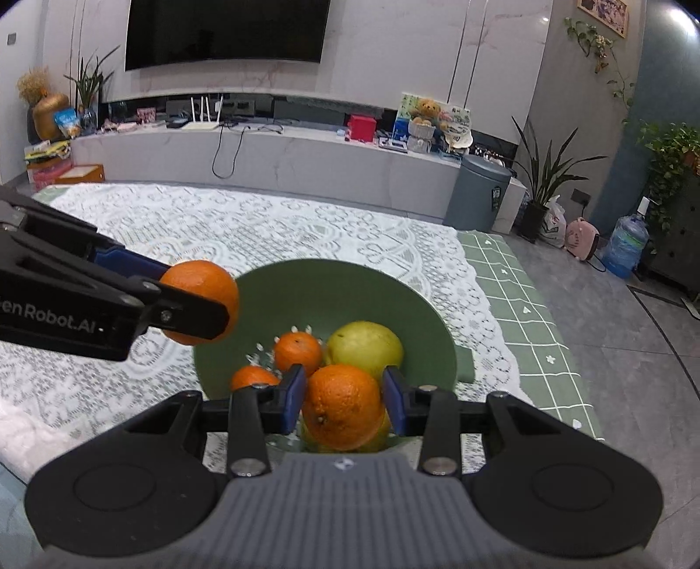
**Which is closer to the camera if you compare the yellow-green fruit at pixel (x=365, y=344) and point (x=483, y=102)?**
the yellow-green fruit at pixel (x=365, y=344)

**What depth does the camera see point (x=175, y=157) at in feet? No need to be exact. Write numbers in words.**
five feet

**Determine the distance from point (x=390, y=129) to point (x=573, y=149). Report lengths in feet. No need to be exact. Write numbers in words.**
four feet

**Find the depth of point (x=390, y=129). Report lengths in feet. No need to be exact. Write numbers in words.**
five feet

